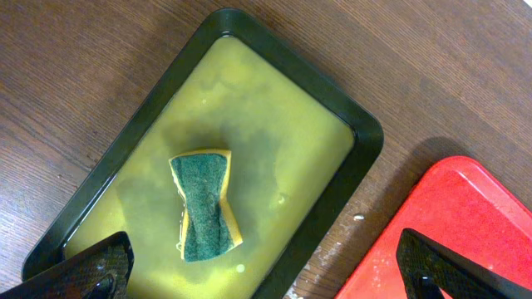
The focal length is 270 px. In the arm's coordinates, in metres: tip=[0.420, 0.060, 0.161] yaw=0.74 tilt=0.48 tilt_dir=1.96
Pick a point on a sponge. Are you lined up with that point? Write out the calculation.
Sponge: pixel (204, 203)
Where the gripper would land: (234, 183)
Error right in the picture ≈ -0.026 m
Error up in the picture ≈ -0.014 m
Picture right, in the arm's axes = (cos(yaw), sin(yaw)) = (cos(0.74), sin(0.74)) = (0.738, 0.674)
Picture up, in the arm's axes = (-sin(yaw), cos(yaw)) = (-0.674, 0.738)
Move = error right * picture right + error up * picture up = -0.026 * (0.738, 0.674) + (-0.014) * (-0.674, 0.738) = (-0.010, -0.028) m
Goal = tip + move = (0.420, 0.060) + (-0.010, -0.028) = (0.410, 0.032) m
Length of the move = sqrt((-0.010)^2 + (-0.028)^2) = 0.030 m
Lined up (within 0.02 m)? 0.030 >= 0.02, so no
